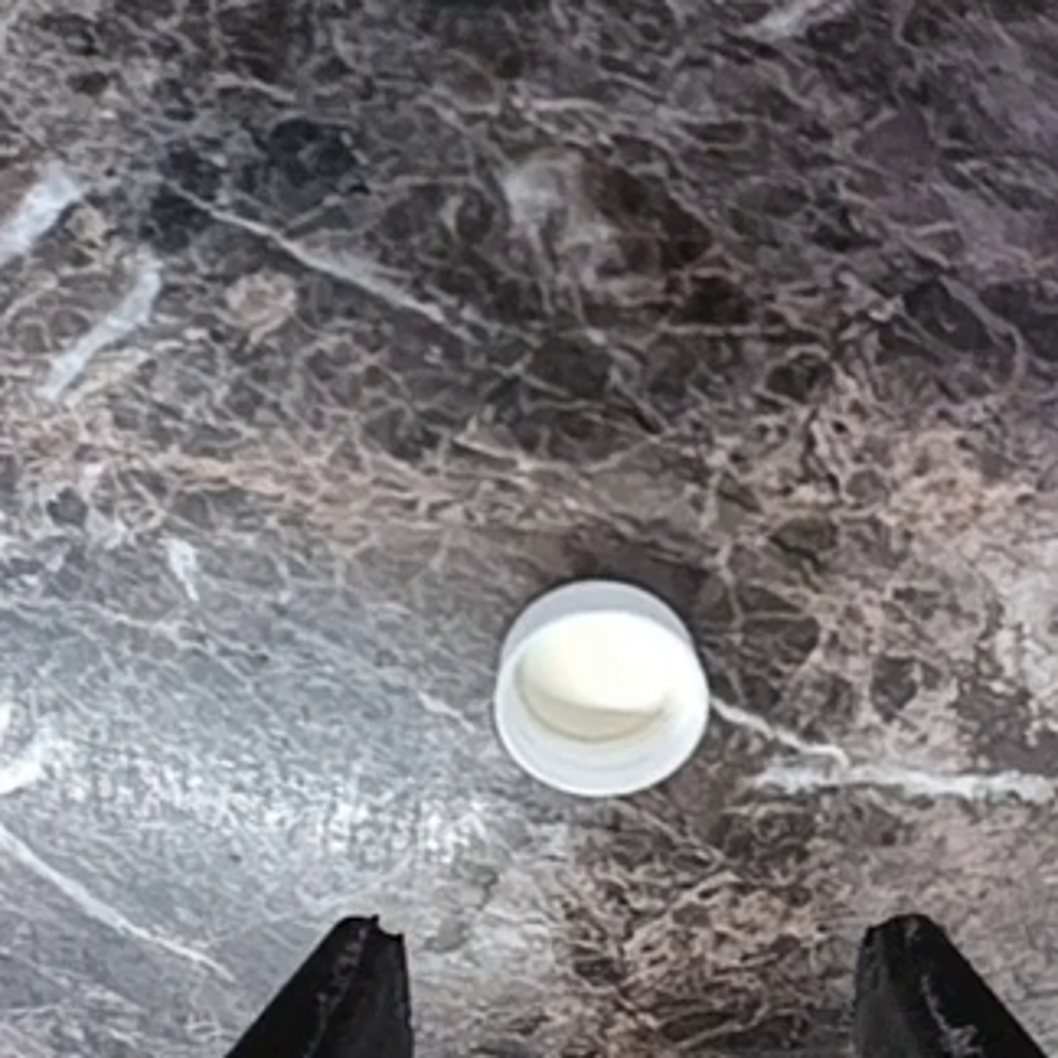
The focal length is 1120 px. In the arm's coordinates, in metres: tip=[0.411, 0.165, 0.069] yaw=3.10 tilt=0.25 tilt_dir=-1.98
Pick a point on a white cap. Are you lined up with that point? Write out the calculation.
White cap: pixel (605, 693)
Spot straight below the gripper: (600, 739)
Error right in the image ≈ 0.001 m
Error up in the image ≈ 0.006 m
Image right, in the arm's axes = (cos(yaw), sin(yaw)) = (cos(3.10), sin(3.10)) = (-0.999, 0.042)
Image up, in the arm's axes = (-sin(yaw), cos(yaw)) = (-0.042, -0.999)
Move = error right * image right + error up * image up = 0.001 * (-0.999, 0.042) + 0.006 * (-0.042, -0.999) = (-0.001, -0.006) m
Target = tip + move = (0.411, 0.165) + (-0.001, -0.006) = (0.410, 0.159) m
Length of the move = sqrt((-0.001)^2 + (-0.006)^2) = 0.006 m
Lined up (within 0.02 m)? 0.006 < 0.02, so yes
